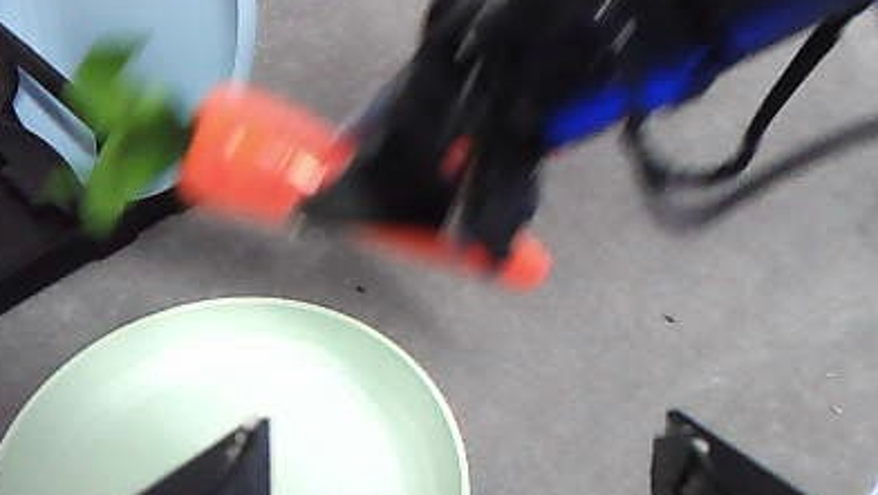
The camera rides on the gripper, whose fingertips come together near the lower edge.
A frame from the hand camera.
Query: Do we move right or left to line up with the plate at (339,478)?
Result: It's left for the plate at (339,478).
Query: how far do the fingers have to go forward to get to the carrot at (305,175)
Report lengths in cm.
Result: 27.1 cm more.
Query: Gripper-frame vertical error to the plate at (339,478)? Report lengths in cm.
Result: The up/down move of the end effector in its own frame that lines it up with the plate at (339,478) is 18.7 cm down.
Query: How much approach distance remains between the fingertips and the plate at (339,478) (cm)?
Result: Roughly 28.5 cm.
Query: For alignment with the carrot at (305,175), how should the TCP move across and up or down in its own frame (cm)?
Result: It's 6.3 cm left and 4.2 cm down in the gripper's frame.
